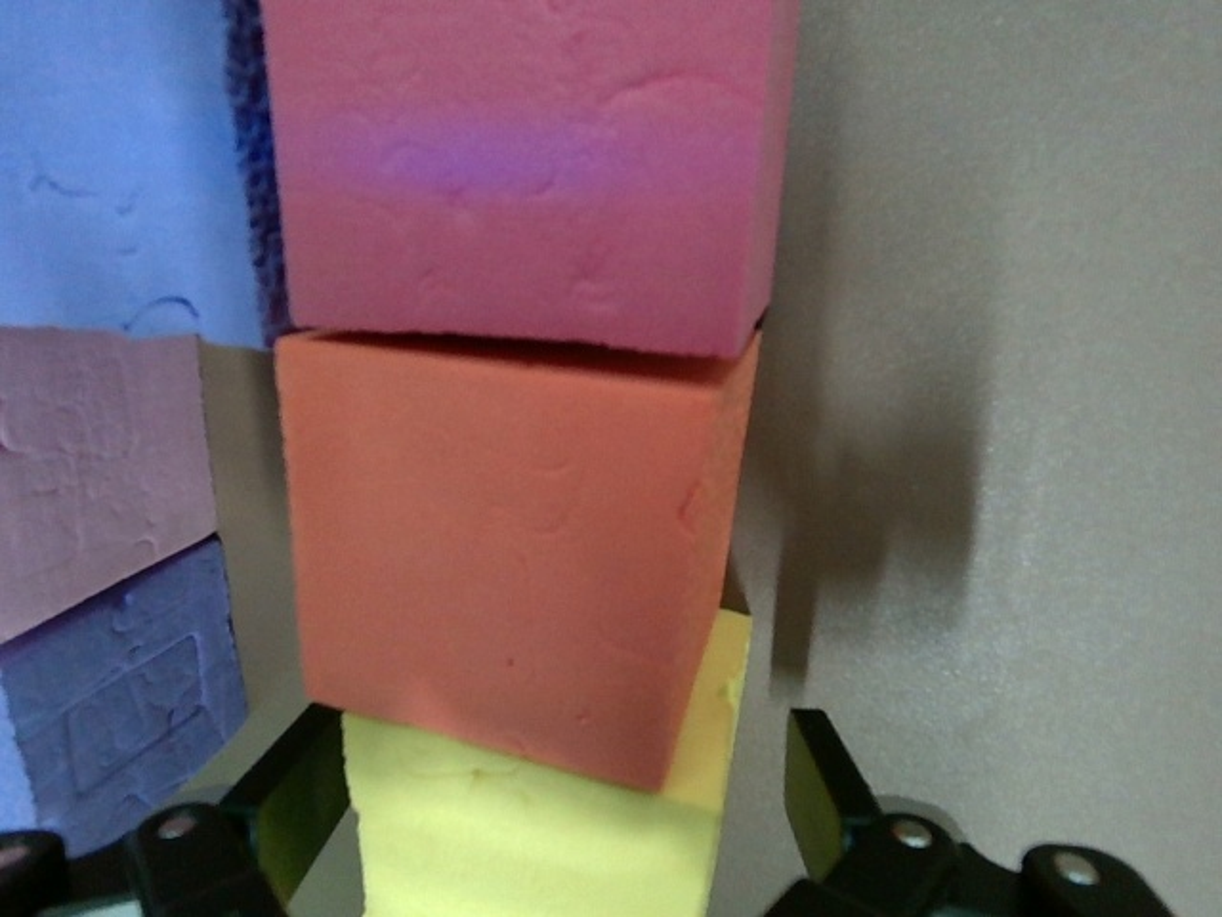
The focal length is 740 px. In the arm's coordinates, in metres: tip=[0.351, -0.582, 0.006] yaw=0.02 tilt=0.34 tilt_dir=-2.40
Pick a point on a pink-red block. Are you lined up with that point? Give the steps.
Pink-red block: pixel (518, 165)
Where the gripper would land: (570, 746)
Gap right in the image ≈ 0.014 m (as if seen from straight overhead; perspective puts the point's pixel left of the landing spot)
Gap up in the image ≈ 0.116 m
Image right, in the arm's axes = (cos(yaw), sin(yaw)) = (cos(0.02), sin(0.02)) = (1.000, 0.020)
Image up, in the arm's axes = (-sin(yaw), cos(yaw)) = (-0.020, 1.000)
Move = gap right · image right + gap up · image up = 0.014 · (1.000, 0.020) + 0.116 · (-0.020, 1.000) = (0.012, 0.116) m
New position = tip + move = (0.351, -0.582) + (0.012, 0.116) = (0.363, -0.466) m
Distance to move = √(0.012² + 0.116²) = 0.117 m
Lined up (within 0.02 m)? 0.117 ≥ 0.02, so no
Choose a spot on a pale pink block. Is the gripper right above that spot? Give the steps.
Pale pink block: pixel (94, 470)
Where the gripper would land: (570, 746)
Gap right in the image ≈ -0.095 m
Gap up in the image ≈ 0.064 m
Image right, in the arm's axes = (cos(yaw), sin(yaw)) = (cos(0.02), sin(0.02)) = (1.000, 0.020)
Image up, in the arm's axes = (-sin(yaw), cos(yaw)) = (-0.020, 1.000)
Move = gap right · image right + gap up · image up = -0.095 · (1.000, 0.020) + 0.064 · (-0.020, 1.000) = (-0.096, 0.062) m
New position = tip + move = (0.351, -0.582) + (-0.096, 0.062) = (0.255, -0.520) m
Distance to move = √((-0.096)² + 0.062²) = 0.114 m
Lined up (within 0.02 m)? 0.114 ≥ 0.02, so no
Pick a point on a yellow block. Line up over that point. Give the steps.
Yellow block: pixel (533, 833)
Where the gripper would land: (570, 746)
Gap right in the image ≈ 0.008 m (as if seen from straight overhead; perspective puts the point's pixel left of the landing spot)
Gap up in the image ≈ 0.017 m (as if seen from straight overhead; perspective puts the point's pixel below the landing spot)
Image right, in the arm's axes = (cos(yaw), sin(yaw)) = (cos(0.02), sin(0.02)) = (1.000, 0.020)
Image up, in the arm's axes = (-sin(yaw), cos(yaw)) = (-0.020, 1.000)
Move = gap right · image right + gap up · image up = 0.008 · (1.000, 0.020) + 0.017 · (-0.020, 1.000) = (0.008, 0.017) m
New position = tip + move = (0.351, -0.582) + (0.008, 0.017) = (0.359, -0.565) m
Distance to move = √(0.008² + 0.017²) = 0.019 m
Lined up before moving (within 0.02 m)? 0.019 < 0.02, so yes
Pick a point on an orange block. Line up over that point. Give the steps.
Orange block: pixel (506, 556)
Where the gripper would land: (570, 746)
Gap right in the image ≈ 0.008 m (as if seen from straight overhead; perspective puts the point's pixel left of the landing spot)
Gap up in the image ≈ 0.067 m
Image right, in the arm's axes = (cos(yaw), sin(yaw)) = (cos(0.02), sin(0.02)) = (1.000, 0.020)
Image up, in the arm's axes = (-sin(yaw), cos(yaw)) = (-0.020, 1.000)
Move = gap right · image right + gap up · image up = 0.008 · (1.000, 0.020) + 0.067 · (-0.020, 1.000) = (0.007, 0.067) m
New position = tip + move = (0.351, -0.582) + (0.007, 0.067) = (0.358, -0.515) m
Distance to move = √(0.007² + 0.067²) = 0.067 m
Lined up before moving (within 0.02 m)? 0.067 ≥ 0.02, so no
